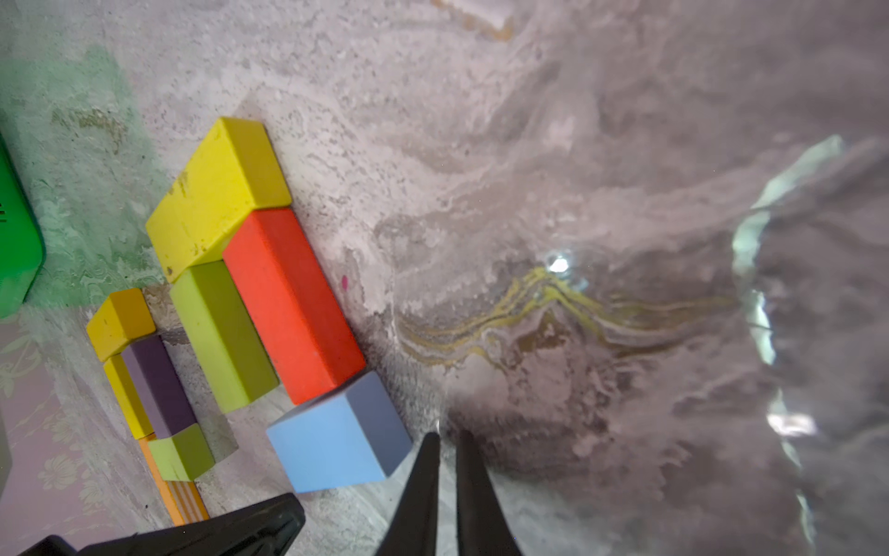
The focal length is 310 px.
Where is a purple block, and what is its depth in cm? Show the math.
Pixel: (149, 365)
Endpoints: (137, 340), (178, 432)
Span in pixels = √((178 - 137)² + (432 - 340)²) = 101 px
Physical span ≈ 6.1 cm
Depth = focal length × physical span / span in pixels = 310 × 6.1 / 101 = 18.7 cm
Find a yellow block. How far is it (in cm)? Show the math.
Pixel: (122, 321)
Endpoints: (106, 299), (129, 342)
Span in pixels = √((129 - 106)² + (342 - 299)²) = 49 px
Physical span ≈ 3.1 cm
Depth = focal length × physical span / span in pixels = 310 × 3.1 / 49 = 19.6 cm
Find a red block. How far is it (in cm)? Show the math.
Pixel: (270, 259)
Endpoints: (249, 216), (332, 389)
Span in pixels = √((332 - 249)² + (389 - 216)²) = 192 px
Physical span ≈ 5.9 cm
Depth = focal length × physical span / span in pixels = 310 × 5.9 / 192 = 9.5 cm
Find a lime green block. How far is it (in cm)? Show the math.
Pixel: (211, 309)
Endpoints: (191, 267), (252, 400)
Span in pixels = √((252 - 191)² + (400 - 267)²) = 146 px
Physical span ≈ 5.9 cm
Depth = focal length × physical span / span in pixels = 310 × 5.9 / 146 = 12.5 cm
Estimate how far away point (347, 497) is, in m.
0.138
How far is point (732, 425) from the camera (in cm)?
6.2
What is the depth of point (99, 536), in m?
0.528
